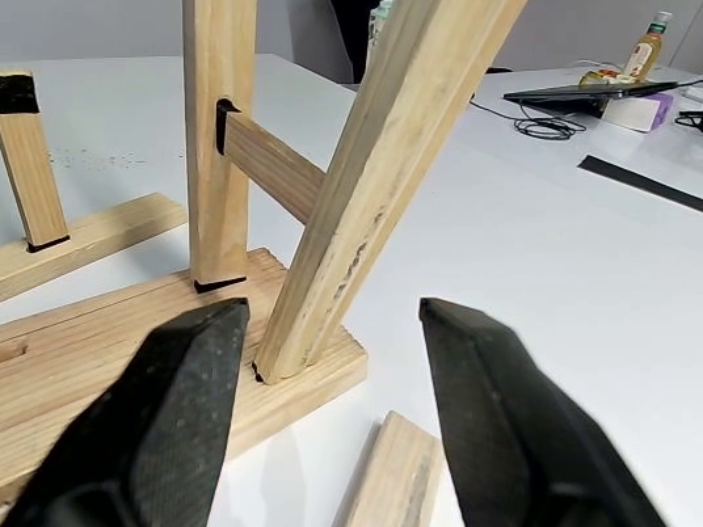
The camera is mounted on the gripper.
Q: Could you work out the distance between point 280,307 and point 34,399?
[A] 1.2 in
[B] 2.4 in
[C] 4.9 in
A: C
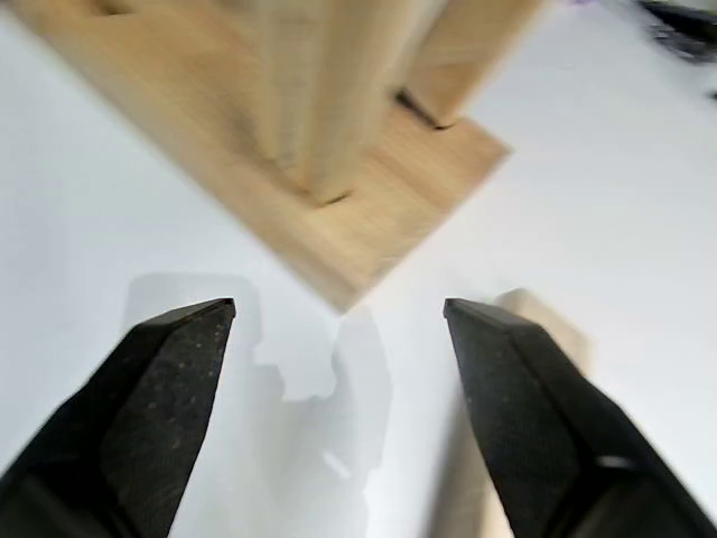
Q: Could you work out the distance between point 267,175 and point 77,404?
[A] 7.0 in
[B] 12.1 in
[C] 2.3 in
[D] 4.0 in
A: D
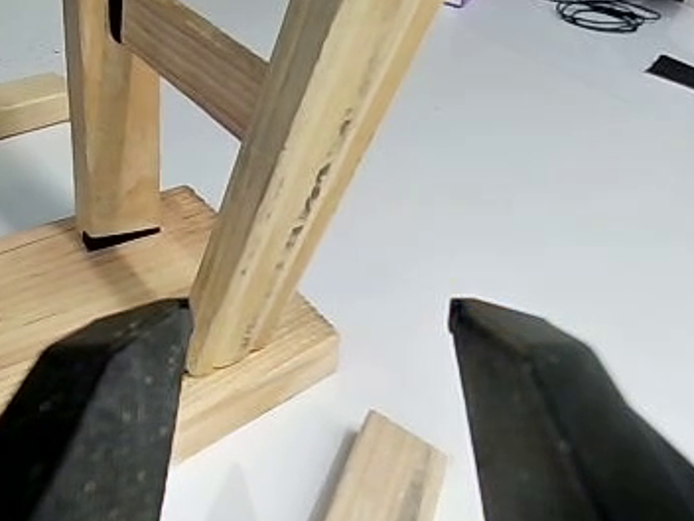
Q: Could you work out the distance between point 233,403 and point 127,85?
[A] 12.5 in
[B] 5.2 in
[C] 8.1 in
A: B
